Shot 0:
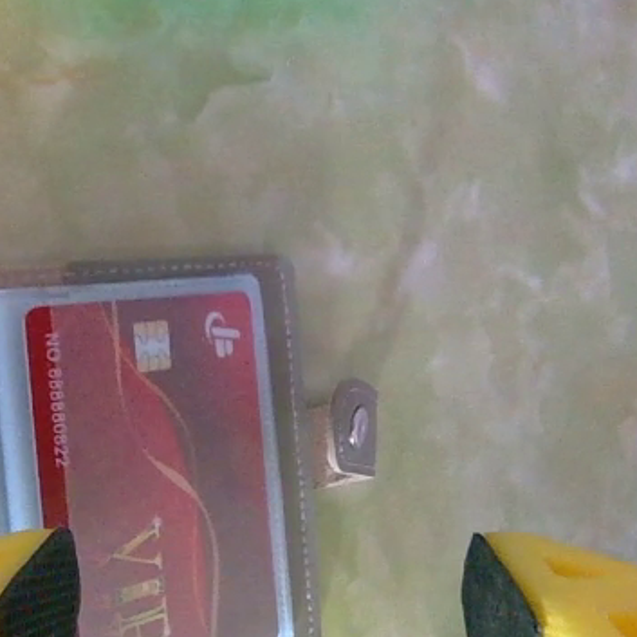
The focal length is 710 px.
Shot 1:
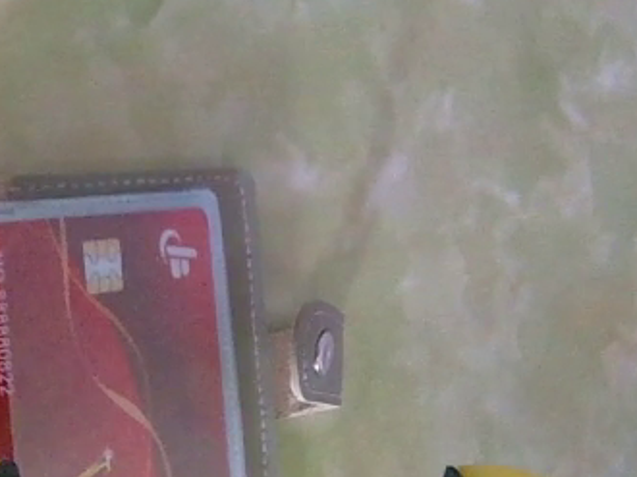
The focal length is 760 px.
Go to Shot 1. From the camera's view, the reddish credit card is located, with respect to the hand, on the left.
